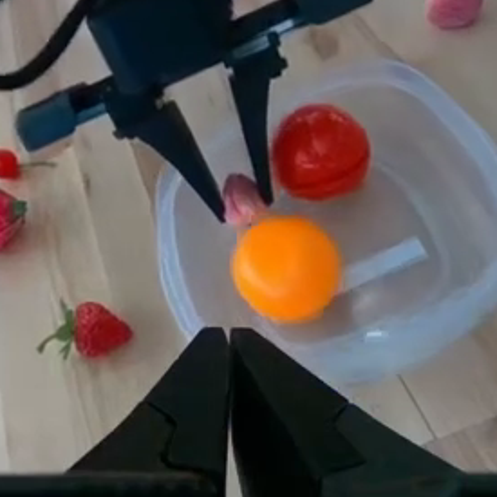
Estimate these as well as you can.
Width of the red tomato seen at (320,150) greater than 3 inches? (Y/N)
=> N
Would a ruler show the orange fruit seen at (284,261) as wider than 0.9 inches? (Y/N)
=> Y
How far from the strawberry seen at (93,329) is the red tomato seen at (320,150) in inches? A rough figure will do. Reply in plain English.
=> The distance of the red tomato seen at (320,150) from the strawberry seen at (93,329) is about 6 inches.
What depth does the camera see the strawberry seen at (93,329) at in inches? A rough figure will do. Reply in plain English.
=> The camera sees the strawberry seen at (93,329) at a depth of 13 inches.
